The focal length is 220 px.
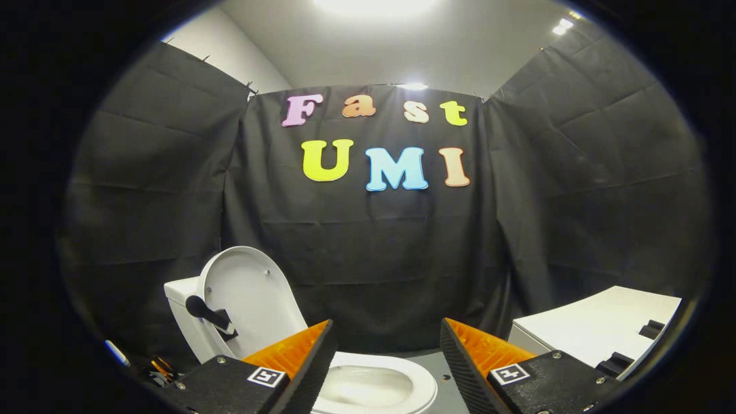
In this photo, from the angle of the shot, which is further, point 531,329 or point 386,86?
point 386,86

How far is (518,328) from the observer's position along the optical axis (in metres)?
0.284

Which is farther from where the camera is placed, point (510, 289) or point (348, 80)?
point (348, 80)

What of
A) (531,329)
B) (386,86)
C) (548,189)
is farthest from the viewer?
(386,86)

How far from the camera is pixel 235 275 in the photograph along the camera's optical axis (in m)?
0.467

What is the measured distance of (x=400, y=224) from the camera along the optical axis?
1.239 meters

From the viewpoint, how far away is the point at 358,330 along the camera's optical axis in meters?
1.056

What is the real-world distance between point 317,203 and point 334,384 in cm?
103.4

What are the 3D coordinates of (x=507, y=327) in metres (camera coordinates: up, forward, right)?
(-0.675, 0.783, 0.687)

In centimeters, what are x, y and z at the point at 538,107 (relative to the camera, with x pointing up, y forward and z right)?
(71.2, 87.7, 94.5)

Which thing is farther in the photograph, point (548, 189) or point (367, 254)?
point (367, 254)

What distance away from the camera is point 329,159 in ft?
4.466

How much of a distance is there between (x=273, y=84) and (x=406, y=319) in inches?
140.82

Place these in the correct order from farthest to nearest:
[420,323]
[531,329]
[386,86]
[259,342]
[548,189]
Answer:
[386,86]
[420,323]
[548,189]
[259,342]
[531,329]

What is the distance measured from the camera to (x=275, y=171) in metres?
1.283

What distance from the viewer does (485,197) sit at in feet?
4.110

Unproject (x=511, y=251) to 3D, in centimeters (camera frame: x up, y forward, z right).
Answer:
(-24.6, 94.3, 73.3)

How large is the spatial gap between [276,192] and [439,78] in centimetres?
277.4

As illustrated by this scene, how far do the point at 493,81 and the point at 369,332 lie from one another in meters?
3.464

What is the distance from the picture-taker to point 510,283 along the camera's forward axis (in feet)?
2.925

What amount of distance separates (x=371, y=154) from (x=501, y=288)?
3.935 feet

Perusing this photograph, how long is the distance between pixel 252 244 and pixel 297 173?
549 mm

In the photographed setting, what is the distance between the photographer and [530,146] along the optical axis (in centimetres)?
95.9
